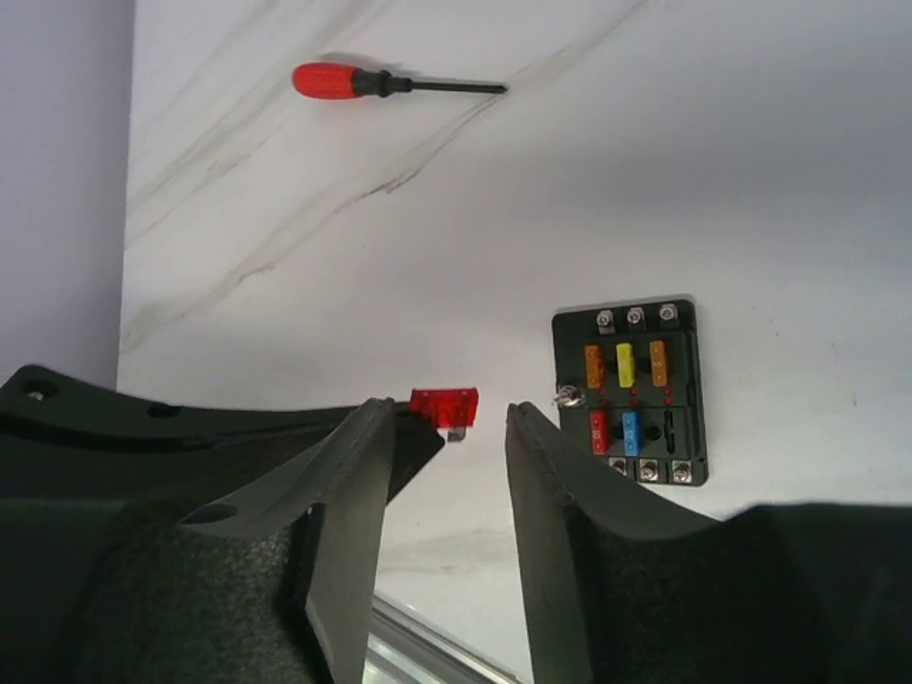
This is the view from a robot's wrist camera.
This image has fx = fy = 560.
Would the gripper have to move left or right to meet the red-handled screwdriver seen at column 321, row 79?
left
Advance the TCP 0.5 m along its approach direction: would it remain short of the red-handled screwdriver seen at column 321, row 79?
no
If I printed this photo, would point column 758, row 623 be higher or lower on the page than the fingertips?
lower
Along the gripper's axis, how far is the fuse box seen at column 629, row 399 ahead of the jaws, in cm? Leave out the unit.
6.6
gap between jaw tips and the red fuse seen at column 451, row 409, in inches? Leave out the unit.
0.3
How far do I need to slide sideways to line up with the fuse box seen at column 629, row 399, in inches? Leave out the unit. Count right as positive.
+3.3
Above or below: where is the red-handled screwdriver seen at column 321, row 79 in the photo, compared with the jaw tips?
above
